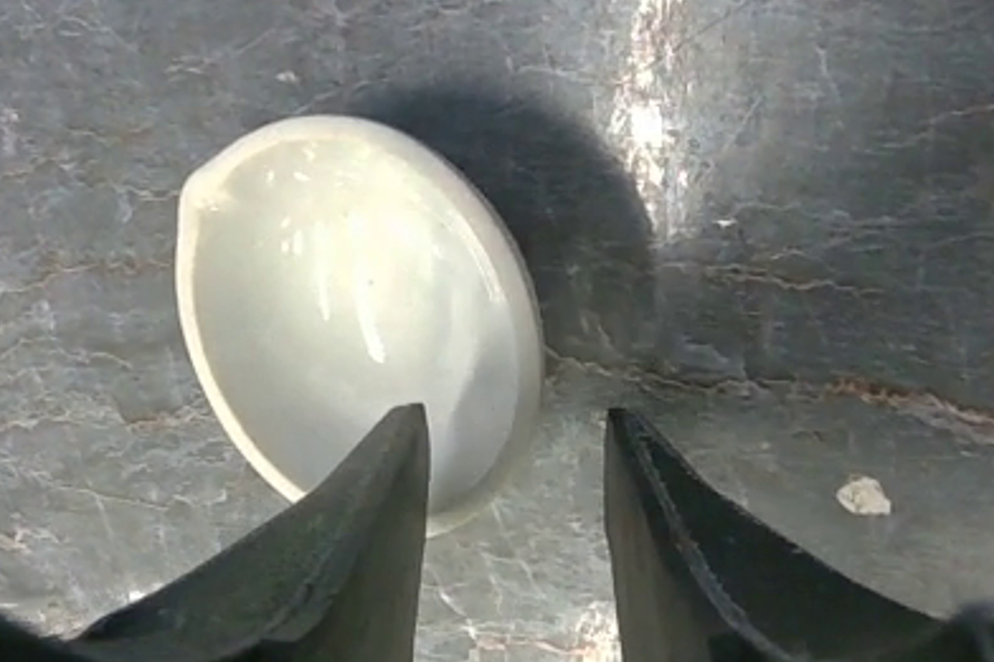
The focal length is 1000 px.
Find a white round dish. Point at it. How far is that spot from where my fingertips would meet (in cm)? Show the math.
Where the fingertips would meet: pixel (517, 430), depth: about 14.9 cm
White round dish: pixel (351, 287), depth: about 15.7 cm
Ahead = object depth - fingertip depth = 15.7 - 14.9 = 0.8 cm
Right of the fingertips: about -2.6 cm
Down from the fingertips: about -2.1 cm
Total distance = sqrt(ahead^2 + right^2 + down^2) = sqrt(0.8^2 + (-2.6)^2 + (-2.1)^2) = 3.4 cm
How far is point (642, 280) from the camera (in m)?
0.148
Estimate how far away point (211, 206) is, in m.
0.152
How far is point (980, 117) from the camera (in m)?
0.122
